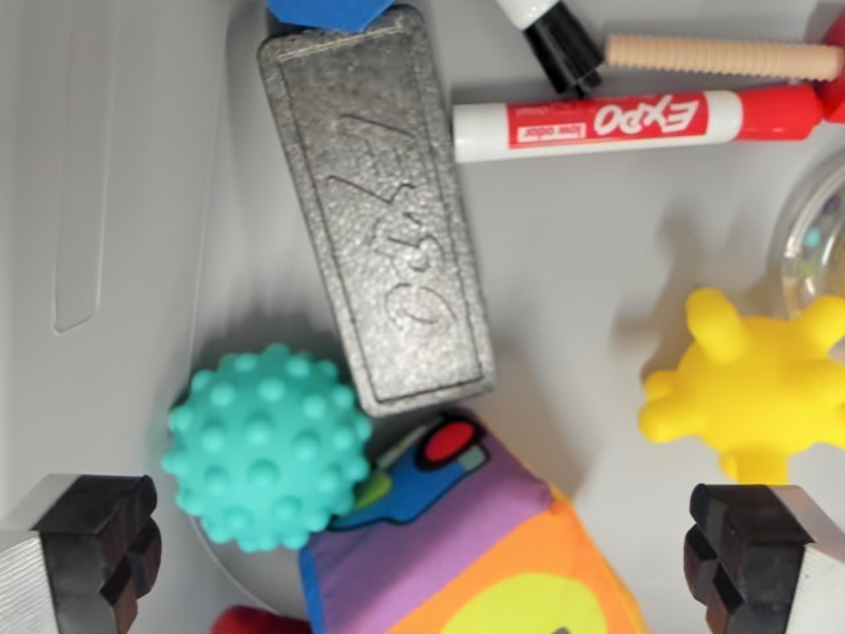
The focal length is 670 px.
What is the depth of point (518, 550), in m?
0.199
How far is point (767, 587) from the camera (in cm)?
9.2
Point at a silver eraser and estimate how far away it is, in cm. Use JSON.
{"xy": [357, 99], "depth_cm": 20.2}
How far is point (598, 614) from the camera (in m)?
0.211
